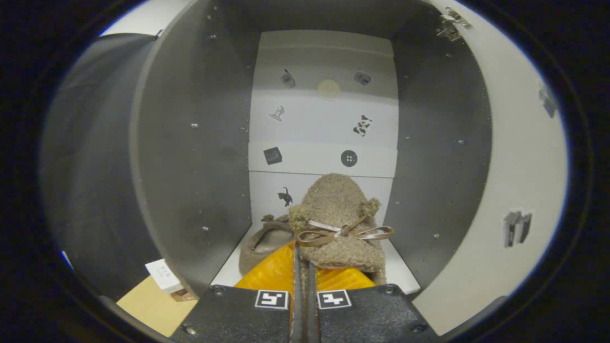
Operator: i need the depth for the open shoe cabinet @ [190, 153]
Give it in inches. Number only.
Robot: 7.6
Operator: i need the depth for point [231, 292]
Give it in inches. Number only.
Robot: 2.4
Operator: i need the depth for point [165, 166]
Give it in inches. Number only.
Robot: 5.9
Operator: i need the depth for point [331, 107]
Give it in inches. Number only.
Robot: 15.1
Operator: i need the depth for point [435, 220]
Give it in inches. Number only.
Robot: 8.5
Operator: i need the depth for point [332, 82]
Give it in inches. Number only.
Robot: 14.6
